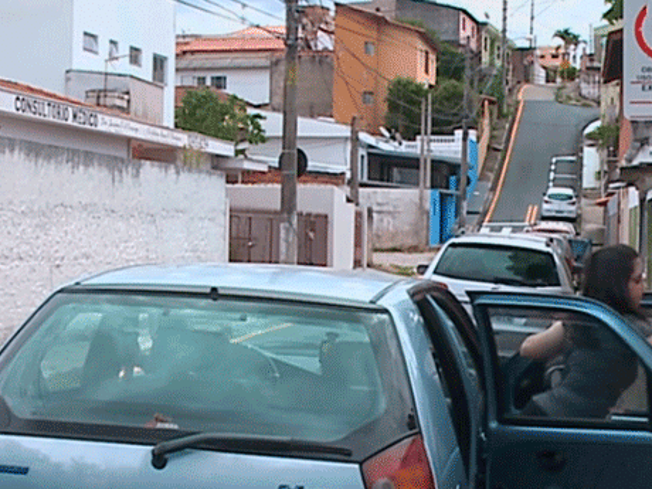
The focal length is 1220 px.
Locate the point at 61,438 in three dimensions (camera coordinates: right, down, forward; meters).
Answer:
(-0.81, 0.60, 3.85)

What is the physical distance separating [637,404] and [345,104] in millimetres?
62122

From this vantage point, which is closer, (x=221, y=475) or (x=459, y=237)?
(x=221, y=475)

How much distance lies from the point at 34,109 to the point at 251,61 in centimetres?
4418

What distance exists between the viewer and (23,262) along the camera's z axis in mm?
15428

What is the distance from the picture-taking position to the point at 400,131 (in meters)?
66.2

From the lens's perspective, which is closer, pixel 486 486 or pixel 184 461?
pixel 184 461

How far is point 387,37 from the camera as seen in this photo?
67.0 metres

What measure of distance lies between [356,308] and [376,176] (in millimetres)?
53960

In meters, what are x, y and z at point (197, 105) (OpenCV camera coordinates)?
(-4.45, -4.84, 43.08)

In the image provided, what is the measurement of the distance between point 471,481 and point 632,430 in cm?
76

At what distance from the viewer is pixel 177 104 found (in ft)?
167

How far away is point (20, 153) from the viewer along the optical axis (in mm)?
15272

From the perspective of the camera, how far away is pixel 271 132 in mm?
51531

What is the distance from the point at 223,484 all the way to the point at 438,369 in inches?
39.7

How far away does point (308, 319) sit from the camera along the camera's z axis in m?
4.10

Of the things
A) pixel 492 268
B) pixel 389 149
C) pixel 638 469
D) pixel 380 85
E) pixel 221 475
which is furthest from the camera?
pixel 380 85

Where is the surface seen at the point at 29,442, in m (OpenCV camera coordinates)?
(-0.91, 0.61, 3.86)

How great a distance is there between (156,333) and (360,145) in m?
48.3

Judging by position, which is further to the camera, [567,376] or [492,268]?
[492,268]

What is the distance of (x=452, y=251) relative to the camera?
13669 mm

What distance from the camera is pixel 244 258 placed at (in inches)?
1179

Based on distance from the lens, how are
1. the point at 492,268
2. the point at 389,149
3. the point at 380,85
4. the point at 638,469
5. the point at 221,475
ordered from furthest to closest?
the point at 380,85
the point at 389,149
the point at 492,268
the point at 638,469
the point at 221,475
